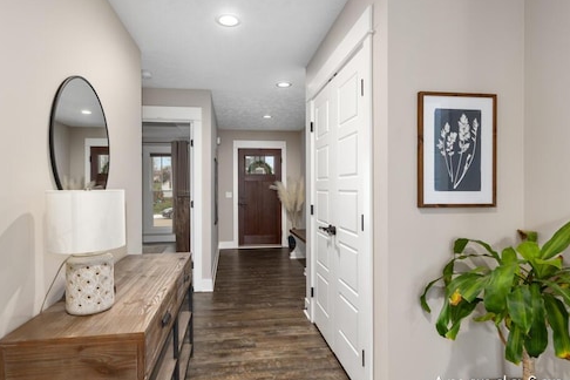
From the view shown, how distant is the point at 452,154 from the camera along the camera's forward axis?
1671 millimetres

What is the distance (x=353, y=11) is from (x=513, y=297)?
1.68 meters

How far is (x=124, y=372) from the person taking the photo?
1.08 metres

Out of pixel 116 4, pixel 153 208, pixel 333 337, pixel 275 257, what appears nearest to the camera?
pixel 116 4

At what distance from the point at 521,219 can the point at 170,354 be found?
203cm

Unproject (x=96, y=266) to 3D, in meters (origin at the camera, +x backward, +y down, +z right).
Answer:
(-1.24, 0.29, -0.72)

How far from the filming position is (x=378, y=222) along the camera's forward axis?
1728 millimetres

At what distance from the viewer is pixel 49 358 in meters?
1.04

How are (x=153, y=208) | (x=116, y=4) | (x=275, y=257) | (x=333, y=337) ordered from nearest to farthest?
1. (x=116, y=4)
2. (x=333, y=337)
3. (x=275, y=257)
4. (x=153, y=208)

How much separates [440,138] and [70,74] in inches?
71.0

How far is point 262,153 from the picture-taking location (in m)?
6.79

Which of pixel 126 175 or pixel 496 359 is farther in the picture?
pixel 126 175

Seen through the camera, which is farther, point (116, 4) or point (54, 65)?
point (116, 4)

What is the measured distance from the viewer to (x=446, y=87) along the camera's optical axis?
166 cm

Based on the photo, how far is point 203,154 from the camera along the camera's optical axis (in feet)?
12.7

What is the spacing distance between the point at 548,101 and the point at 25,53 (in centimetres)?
223

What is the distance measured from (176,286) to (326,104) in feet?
5.63

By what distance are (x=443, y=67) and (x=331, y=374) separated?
1.96 m

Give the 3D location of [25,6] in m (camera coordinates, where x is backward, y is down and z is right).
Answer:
(-1.18, -0.68, -0.96)

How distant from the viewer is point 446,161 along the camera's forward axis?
166 centimetres

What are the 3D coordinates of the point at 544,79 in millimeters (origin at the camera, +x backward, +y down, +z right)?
(-1628, -523, 1220)

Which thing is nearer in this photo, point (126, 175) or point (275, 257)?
point (126, 175)

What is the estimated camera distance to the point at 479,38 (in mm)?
1696
